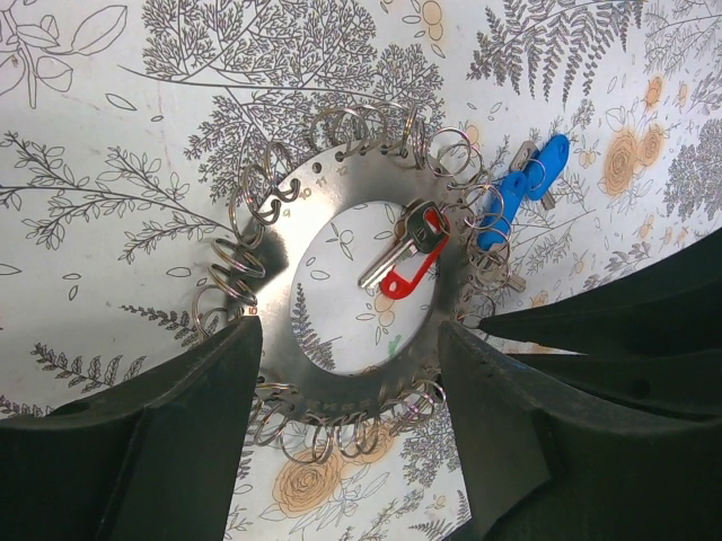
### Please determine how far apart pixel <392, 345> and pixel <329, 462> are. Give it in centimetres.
I get 6.9 centimetres.

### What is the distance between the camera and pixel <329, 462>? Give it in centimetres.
It's 22.9 centimetres away.

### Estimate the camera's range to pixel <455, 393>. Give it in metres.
Pixel <455, 393> sits about 0.124 metres away.

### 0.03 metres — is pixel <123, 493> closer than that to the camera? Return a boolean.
False

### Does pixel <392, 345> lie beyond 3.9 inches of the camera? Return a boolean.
True

